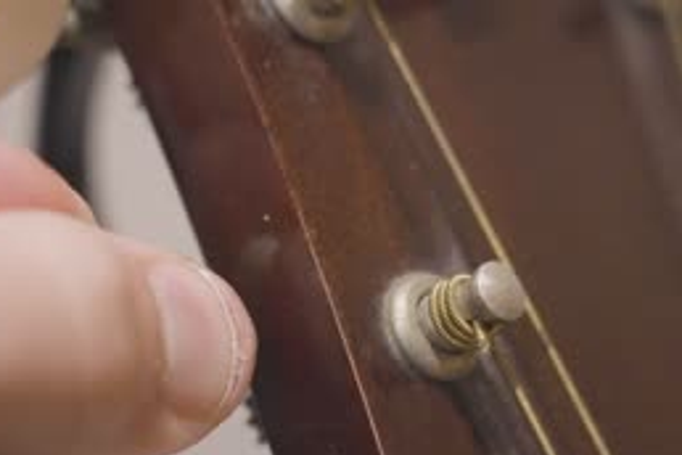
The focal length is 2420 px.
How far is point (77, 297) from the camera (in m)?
0.191
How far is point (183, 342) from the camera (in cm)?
20.9
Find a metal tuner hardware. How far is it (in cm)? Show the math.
Location: (453, 318)
Endpoints: (395, 342), (522, 287)
Apparent size = sqrt((522 - 395)^2 + (342 - 287)^2) = 138 px
Physical size: about 1.4 cm
Depth = focal length * physical size / apparent size = 2420 * 1.4 / 138 = 24.6 cm
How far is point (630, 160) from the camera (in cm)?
31.6
